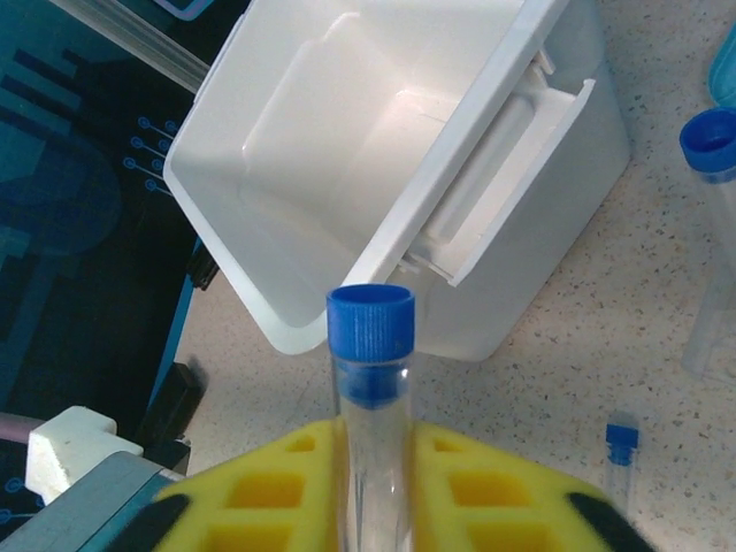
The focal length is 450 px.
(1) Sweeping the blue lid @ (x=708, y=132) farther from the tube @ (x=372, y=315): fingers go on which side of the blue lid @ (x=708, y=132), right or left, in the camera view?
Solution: Left
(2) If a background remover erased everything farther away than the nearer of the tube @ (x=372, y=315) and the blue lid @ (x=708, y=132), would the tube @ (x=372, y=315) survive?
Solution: Yes
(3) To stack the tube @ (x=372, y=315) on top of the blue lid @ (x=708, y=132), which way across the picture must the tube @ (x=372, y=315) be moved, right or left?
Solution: Right
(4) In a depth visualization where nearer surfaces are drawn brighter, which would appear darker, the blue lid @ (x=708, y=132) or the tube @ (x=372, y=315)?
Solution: The blue lid
